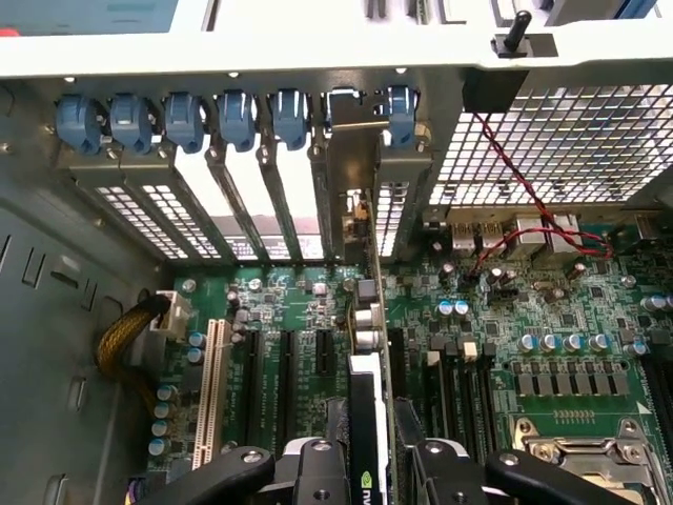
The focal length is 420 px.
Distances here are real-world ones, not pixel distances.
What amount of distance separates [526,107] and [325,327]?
0.15 metres

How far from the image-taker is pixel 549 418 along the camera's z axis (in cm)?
22.3

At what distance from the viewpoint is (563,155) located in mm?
191

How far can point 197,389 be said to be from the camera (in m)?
0.23

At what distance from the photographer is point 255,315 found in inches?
9.83

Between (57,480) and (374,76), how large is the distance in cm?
20.0

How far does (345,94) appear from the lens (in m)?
0.15

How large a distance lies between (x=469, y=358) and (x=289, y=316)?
0.10 metres

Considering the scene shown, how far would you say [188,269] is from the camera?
0.26 meters

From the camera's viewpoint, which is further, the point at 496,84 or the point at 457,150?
the point at 457,150

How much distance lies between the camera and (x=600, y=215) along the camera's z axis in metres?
0.24

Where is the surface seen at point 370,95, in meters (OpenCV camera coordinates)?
(0.013, -0.060, 0.152)

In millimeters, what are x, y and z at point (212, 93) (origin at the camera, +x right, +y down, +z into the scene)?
(-45, -60, 151)

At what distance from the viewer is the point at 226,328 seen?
23.7cm

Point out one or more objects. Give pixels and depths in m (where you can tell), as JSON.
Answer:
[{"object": "red cable", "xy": [526, 189]}, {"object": "green motherboard", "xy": [526, 305], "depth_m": 0.248}, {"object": "gpu", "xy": [368, 404]}]

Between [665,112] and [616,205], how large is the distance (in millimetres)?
82

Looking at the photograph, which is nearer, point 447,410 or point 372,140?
point 372,140

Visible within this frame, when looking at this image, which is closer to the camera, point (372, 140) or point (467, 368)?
point (372, 140)
